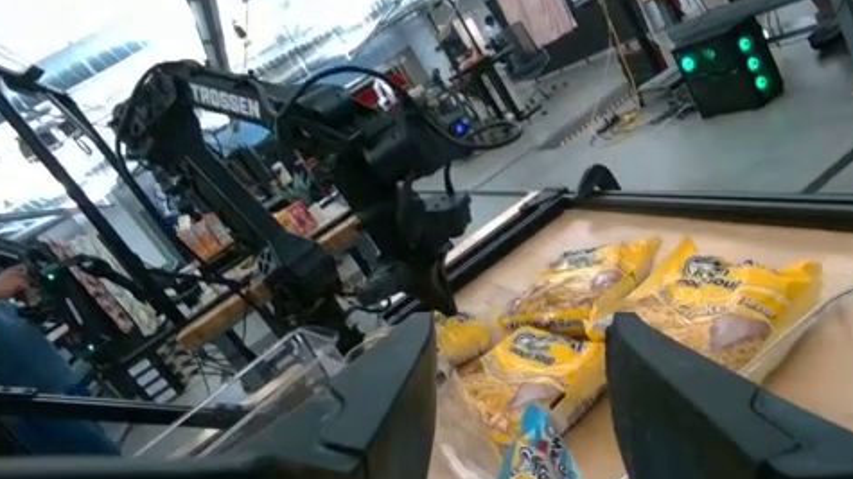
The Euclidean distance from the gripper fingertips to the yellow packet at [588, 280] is 41 centimeters.
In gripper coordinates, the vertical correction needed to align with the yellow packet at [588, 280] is 15 centimeters down.
